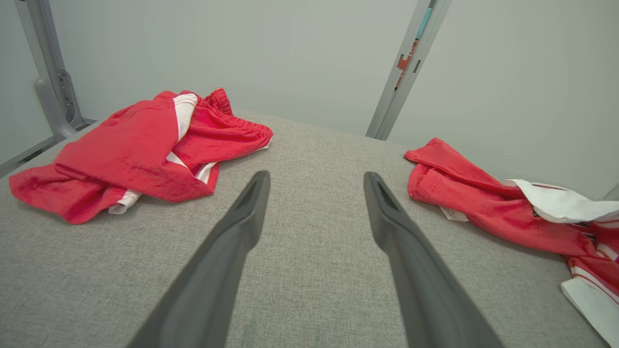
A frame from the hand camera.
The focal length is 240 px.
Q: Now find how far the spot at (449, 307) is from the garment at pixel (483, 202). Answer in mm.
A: roughly 279 millimetres
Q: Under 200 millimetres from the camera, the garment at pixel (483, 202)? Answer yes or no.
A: no
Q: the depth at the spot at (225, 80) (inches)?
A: roughly 27.2 inches
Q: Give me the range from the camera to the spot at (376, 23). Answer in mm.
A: roughly 593 millimetres
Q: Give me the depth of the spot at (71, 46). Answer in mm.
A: roughly 649 millimetres
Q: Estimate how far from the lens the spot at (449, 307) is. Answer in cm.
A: roughly 5.4 centimetres
